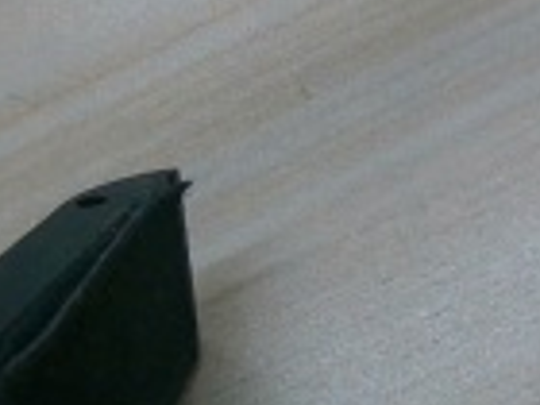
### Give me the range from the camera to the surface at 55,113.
The surface at 55,113 appears at a camera distance of 129 mm.

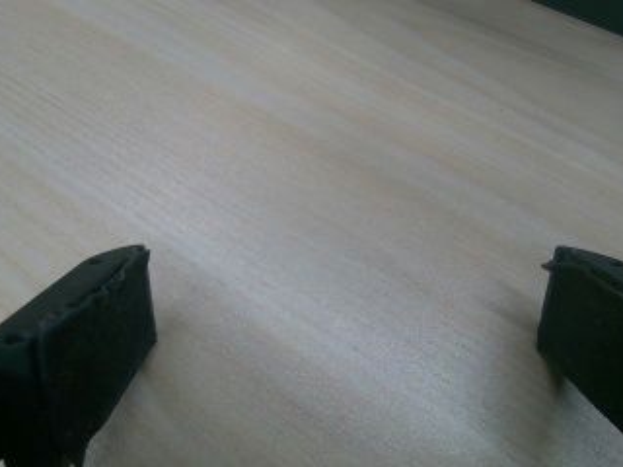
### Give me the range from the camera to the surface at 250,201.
The surface at 250,201 appears at a camera distance of 117 mm.

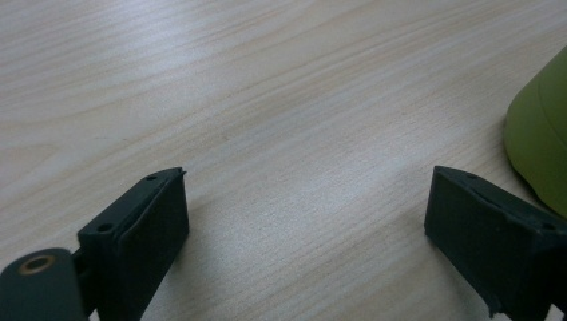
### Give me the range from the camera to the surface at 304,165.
The surface at 304,165 appears at a camera distance of 116 mm.

